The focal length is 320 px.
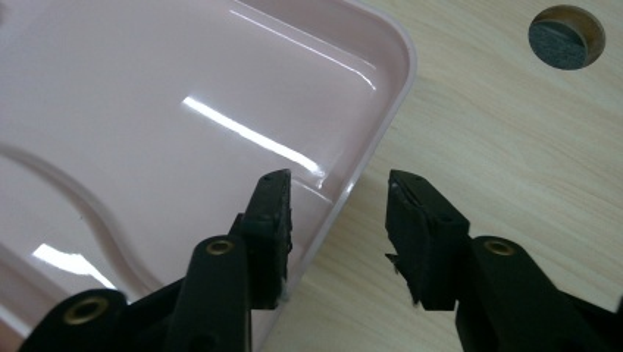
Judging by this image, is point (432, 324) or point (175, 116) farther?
point (175, 116)

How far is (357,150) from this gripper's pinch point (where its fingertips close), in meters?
0.106

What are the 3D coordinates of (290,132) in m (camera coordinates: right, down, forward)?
(-0.014, -0.030, 0.220)

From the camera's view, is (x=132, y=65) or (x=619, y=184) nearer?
(x=619, y=184)

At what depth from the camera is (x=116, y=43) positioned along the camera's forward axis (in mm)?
242

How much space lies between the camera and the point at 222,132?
0.223 m

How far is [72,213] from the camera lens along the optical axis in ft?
0.704

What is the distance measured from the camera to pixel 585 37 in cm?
22.9

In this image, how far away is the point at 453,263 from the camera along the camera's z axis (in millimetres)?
74

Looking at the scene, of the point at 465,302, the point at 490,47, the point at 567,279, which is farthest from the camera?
the point at 490,47

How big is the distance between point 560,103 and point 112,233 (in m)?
0.314

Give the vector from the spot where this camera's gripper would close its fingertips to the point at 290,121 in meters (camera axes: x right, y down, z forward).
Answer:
(-0.023, -0.044, 0.109)

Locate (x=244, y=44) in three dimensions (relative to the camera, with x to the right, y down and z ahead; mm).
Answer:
(-49, -97, 236)

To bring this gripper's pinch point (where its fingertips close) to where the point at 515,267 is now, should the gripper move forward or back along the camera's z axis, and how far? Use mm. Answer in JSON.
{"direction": "back", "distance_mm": 50}

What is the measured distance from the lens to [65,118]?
23.0cm

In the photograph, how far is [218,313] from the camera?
0.053 meters

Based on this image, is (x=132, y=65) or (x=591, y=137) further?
(x=132, y=65)

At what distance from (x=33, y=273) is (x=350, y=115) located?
23.2 centimetres

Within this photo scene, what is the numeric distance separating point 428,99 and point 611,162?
123 millimetres

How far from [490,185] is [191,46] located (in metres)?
0.234

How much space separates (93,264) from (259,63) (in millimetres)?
176

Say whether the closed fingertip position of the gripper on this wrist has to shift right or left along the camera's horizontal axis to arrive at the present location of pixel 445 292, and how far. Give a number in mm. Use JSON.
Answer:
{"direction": "right", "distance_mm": 24}

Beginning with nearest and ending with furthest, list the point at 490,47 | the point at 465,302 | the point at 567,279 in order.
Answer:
the point at 465,302, the point at 567,279, the point at 490,47

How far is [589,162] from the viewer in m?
0.207

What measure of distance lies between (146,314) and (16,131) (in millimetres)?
251

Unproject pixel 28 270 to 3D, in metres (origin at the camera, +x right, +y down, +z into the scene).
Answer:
(-0.183, 0.062, 0.205)

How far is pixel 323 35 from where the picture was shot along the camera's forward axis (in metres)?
0.229
